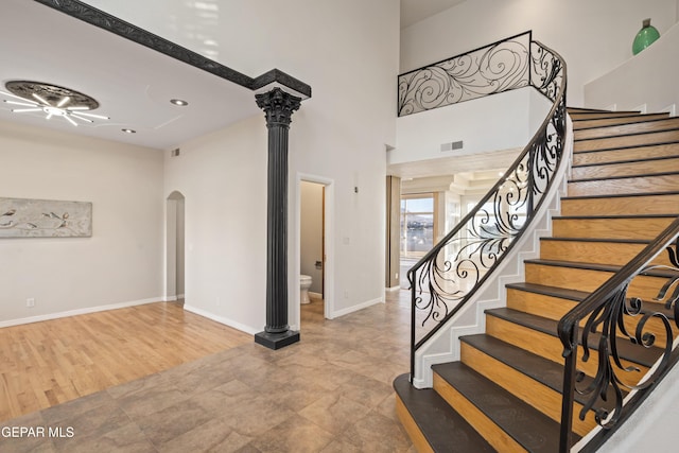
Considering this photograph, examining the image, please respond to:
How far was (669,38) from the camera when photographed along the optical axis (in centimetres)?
385

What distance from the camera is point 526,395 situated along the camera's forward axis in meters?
1.83

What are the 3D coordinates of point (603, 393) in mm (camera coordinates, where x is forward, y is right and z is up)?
(1191, 1015, -641)

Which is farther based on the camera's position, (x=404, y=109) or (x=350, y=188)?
(x=404, y=109)

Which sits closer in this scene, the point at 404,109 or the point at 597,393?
the point at 597,393

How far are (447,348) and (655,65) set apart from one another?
16.1 feet

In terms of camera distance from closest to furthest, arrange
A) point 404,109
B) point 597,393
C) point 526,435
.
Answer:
point 597,393 → point 526,435 → point 404,109

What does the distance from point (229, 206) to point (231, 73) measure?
1.93 m

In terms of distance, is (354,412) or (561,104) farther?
(561,104)

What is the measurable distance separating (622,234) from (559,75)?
439 centimetres

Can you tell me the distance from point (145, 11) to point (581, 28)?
24.4 ft

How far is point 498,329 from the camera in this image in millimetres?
2402

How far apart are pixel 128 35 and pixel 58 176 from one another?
151 inches

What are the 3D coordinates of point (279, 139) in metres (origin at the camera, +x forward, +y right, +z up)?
(3.74, -0.72, 1.05)

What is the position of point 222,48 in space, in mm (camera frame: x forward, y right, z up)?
(3438, -1302, 1980)

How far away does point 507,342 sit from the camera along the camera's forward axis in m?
2.30

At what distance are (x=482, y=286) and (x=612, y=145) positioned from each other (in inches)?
98.2

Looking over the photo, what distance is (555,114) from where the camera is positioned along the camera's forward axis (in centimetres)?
330

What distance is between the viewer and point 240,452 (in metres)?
2.02

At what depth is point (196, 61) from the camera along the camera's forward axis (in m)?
2.93

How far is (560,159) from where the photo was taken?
10.6ft

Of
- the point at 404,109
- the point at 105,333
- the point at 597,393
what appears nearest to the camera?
the point at 597,393

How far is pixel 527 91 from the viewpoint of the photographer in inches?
187
